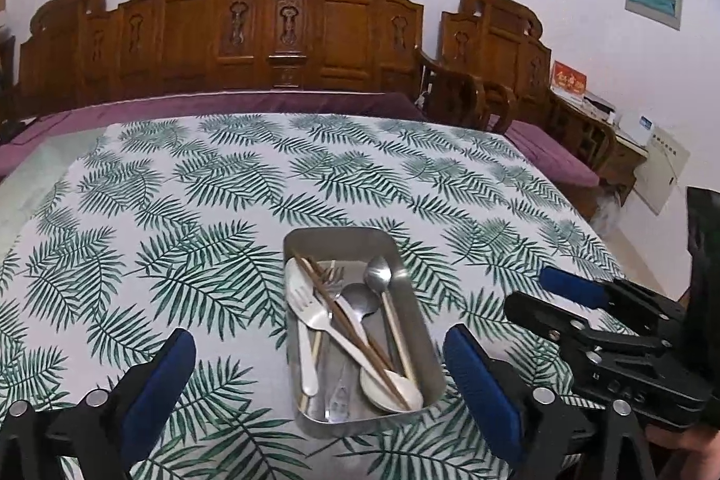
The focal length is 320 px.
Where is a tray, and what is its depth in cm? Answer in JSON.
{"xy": [418, 319], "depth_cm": 28.6}
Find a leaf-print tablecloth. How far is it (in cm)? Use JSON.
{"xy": [196, 251], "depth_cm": 38.6}
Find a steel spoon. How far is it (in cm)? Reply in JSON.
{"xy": [379, 275], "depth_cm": 35.3}
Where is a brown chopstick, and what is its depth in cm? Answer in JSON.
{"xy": [346, 323], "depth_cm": 29.7}
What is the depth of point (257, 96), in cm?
115.8
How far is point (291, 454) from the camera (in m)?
0.224
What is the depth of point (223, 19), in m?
1.100
